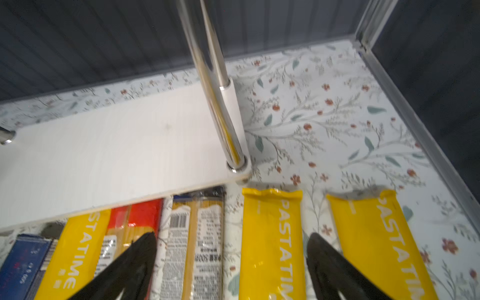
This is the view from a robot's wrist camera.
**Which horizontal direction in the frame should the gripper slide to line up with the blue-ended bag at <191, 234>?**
left

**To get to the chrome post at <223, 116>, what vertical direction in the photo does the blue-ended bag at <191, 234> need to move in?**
up

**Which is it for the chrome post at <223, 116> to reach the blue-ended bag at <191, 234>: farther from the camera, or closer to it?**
farther

